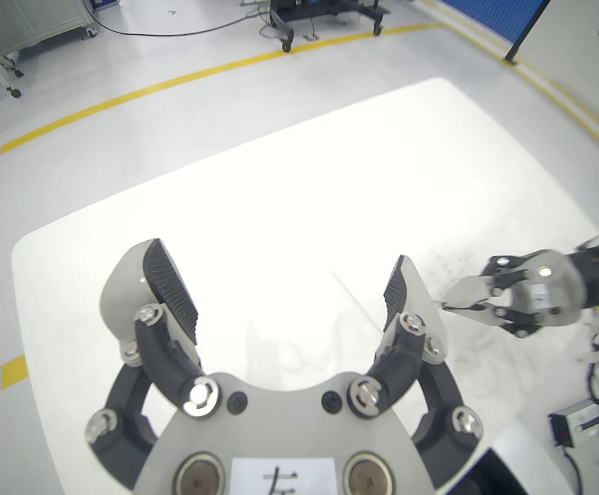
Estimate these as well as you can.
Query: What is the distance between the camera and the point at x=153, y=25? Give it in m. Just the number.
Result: 1.91
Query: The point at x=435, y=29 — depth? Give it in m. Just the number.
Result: 2.22
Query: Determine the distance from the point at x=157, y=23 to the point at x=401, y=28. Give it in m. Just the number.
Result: 2.44
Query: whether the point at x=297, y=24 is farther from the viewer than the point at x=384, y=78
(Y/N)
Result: Y
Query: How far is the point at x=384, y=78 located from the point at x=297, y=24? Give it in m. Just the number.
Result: 1.09
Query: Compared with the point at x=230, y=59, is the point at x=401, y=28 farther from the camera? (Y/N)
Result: Y
